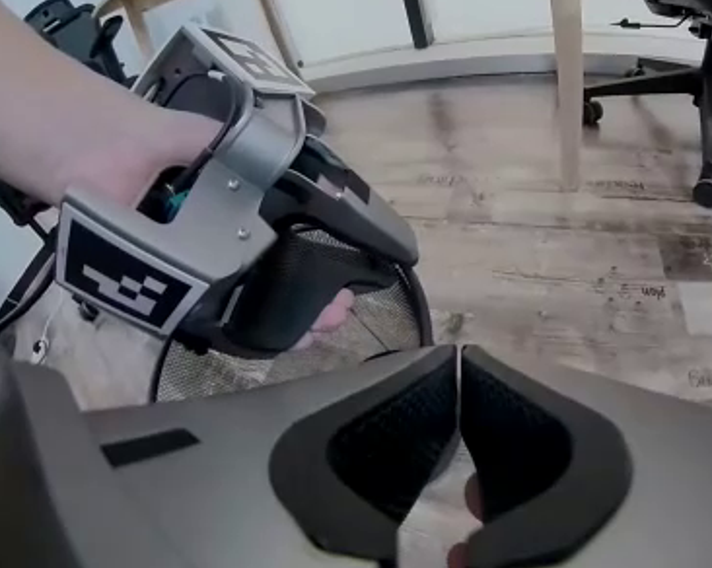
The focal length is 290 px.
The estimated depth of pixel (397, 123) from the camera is eighty-five centimetres.
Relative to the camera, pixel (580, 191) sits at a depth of forty-three centimetres.
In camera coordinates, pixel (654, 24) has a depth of forty-five centimetres.
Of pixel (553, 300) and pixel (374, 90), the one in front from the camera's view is pixel (553, 300).
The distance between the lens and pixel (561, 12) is twenty-three centimetres.
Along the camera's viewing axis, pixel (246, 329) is fifteen centimetres out.
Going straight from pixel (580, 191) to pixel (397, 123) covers sixty-two centimetres.
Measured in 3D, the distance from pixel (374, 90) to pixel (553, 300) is one hundred seventeen centimetres.
